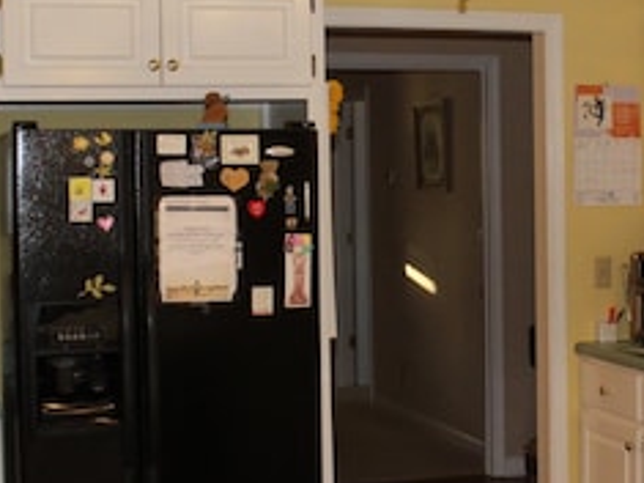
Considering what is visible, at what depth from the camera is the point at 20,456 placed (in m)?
3.84

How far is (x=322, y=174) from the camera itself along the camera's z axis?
162 inches

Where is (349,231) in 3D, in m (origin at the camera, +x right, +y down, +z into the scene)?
(0.19, -0.07, 9.48)

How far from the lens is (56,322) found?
151 inches

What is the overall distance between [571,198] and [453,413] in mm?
3128

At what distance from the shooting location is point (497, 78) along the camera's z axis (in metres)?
6.96

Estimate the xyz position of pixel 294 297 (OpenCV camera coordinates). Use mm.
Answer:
(-76, 161, 3991)

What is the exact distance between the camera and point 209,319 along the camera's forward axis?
393 centimetres

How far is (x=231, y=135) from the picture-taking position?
3.93 meters

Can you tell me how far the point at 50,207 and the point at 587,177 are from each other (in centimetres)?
206

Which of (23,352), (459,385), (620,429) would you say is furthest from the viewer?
(459,385)

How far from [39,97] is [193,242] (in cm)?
65

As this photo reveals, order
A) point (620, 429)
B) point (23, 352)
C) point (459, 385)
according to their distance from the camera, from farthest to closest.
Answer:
point (459, 385) > point (620, 429) > point (23, 352)

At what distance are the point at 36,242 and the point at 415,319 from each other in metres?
4.89

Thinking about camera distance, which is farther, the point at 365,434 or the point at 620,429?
the point at 365,434

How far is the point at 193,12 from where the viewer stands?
4130 millimetres

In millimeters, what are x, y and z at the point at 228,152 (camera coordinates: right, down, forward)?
(-260, -251, 3922)

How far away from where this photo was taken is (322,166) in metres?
4.12

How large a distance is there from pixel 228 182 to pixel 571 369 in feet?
5.59

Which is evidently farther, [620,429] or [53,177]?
[620,429]

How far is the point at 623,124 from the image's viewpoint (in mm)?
4994

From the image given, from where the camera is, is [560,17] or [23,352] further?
[560,17]

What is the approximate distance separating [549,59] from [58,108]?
1.74 metres
